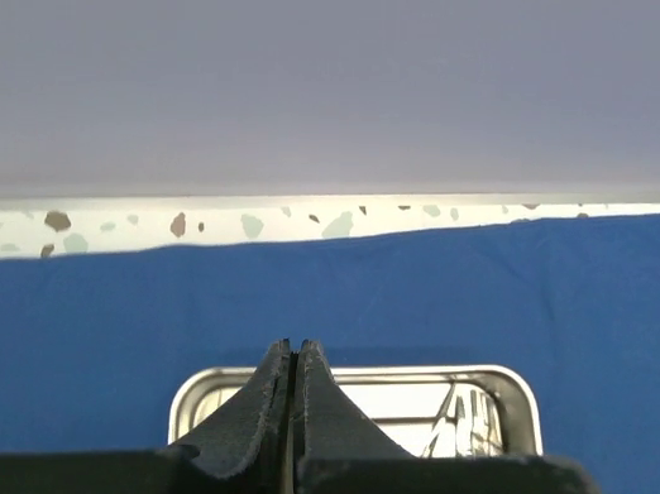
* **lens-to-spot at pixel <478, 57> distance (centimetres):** 29.7
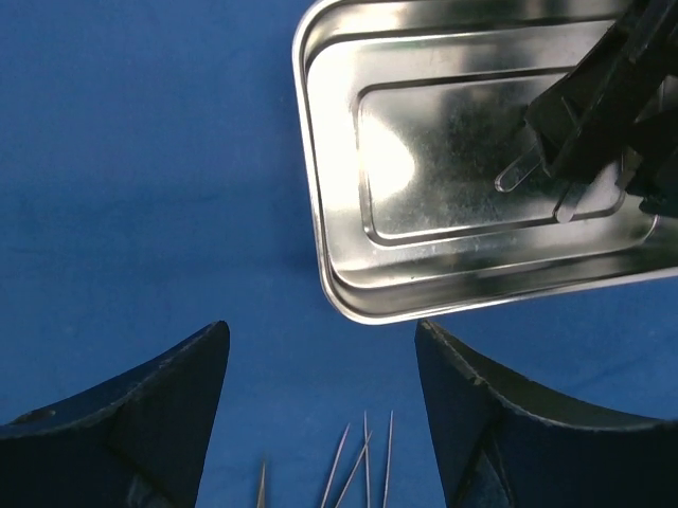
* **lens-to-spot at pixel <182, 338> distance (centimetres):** 24.5
